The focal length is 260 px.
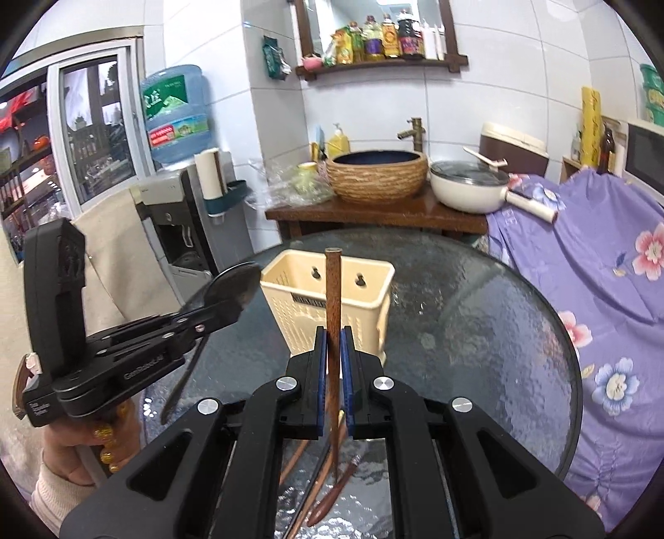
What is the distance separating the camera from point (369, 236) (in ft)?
2.224

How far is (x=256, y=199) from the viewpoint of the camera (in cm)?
94.5

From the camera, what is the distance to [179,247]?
3.321 ft

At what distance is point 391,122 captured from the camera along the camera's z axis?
1.011m

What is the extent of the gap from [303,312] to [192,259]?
963mm

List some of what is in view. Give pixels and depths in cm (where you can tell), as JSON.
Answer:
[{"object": "cream perforated utensil holder", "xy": [365, 307], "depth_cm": 23.2}, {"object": "purple flowered cloth", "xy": [602, 265]}, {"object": "white pan", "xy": [469, 187], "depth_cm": 64.9}, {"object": "water dispenser", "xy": [174, 207]}, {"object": "wooden counter", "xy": [374, 216], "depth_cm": 80.6}, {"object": "brown wooden chopstick", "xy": [333, 290]}]

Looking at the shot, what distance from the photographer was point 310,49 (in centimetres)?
88.3

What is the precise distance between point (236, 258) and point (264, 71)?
818 millimetres

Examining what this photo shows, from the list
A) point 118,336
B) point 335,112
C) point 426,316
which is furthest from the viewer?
point 335,112

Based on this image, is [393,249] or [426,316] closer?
[426,316]

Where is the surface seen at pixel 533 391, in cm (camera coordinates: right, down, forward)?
(28.9, 17.8, 24.7)

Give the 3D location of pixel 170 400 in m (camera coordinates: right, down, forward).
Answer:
(-0.260, 0.214, 0.310)

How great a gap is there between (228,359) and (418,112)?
1.158 meters

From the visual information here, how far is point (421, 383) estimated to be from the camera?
310mm

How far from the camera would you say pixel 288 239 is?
1105mm

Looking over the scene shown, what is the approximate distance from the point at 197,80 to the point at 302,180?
0.611 m

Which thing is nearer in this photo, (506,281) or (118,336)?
(118,336)

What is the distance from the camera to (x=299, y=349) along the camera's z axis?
13.53 inches
